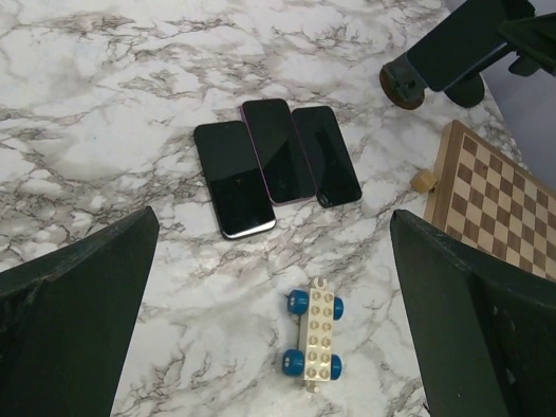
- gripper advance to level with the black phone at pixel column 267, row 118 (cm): 33
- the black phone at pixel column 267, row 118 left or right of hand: left
